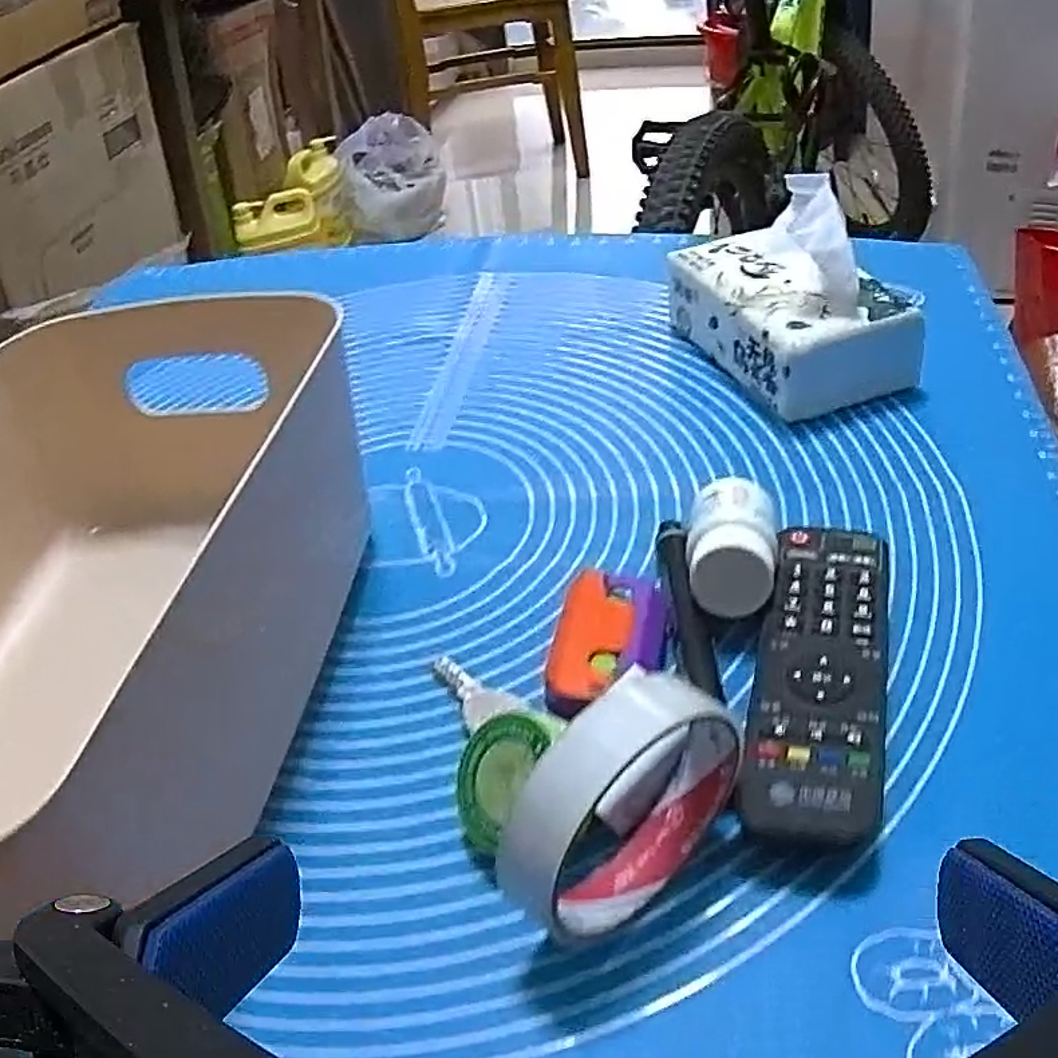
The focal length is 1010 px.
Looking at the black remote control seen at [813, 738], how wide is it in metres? 0.048m
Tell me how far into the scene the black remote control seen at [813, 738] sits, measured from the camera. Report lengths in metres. 0.342m
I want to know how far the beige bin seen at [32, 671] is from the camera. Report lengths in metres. 0.411m
